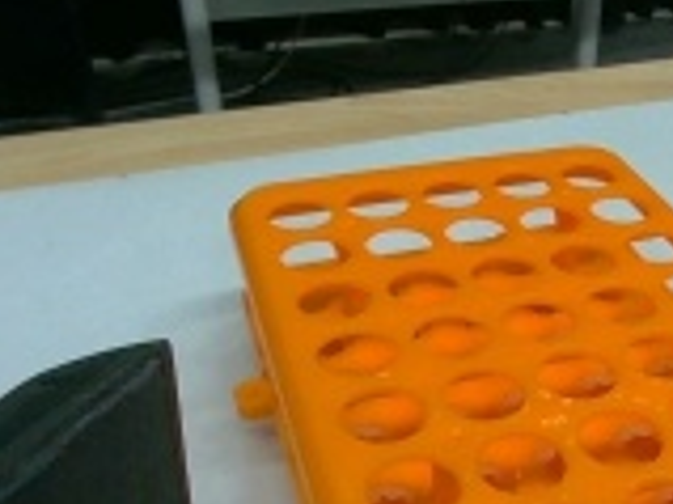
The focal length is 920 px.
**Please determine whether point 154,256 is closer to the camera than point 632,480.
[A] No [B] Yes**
[A]

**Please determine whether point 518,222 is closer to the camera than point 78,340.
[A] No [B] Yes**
[B]

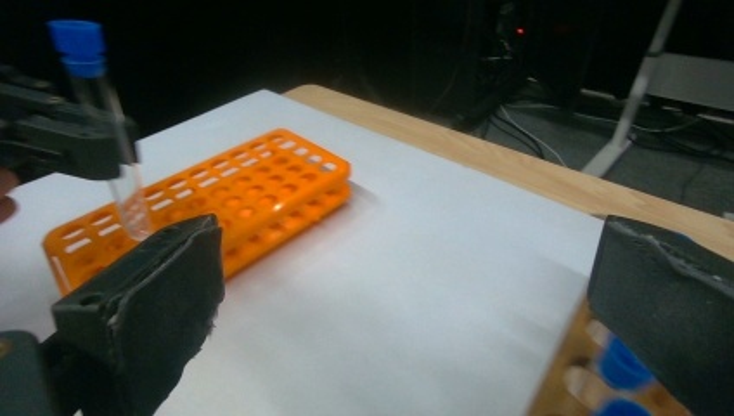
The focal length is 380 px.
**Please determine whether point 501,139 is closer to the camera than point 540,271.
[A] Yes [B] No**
[B]

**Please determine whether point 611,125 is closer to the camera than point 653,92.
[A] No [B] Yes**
[A]

